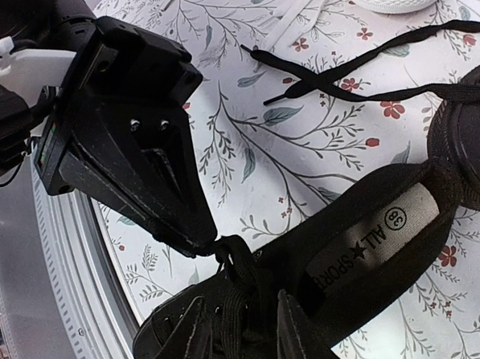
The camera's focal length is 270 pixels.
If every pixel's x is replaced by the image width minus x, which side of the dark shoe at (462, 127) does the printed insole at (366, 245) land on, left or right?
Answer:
right
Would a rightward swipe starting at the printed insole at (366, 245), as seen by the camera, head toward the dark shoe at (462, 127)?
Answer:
yes
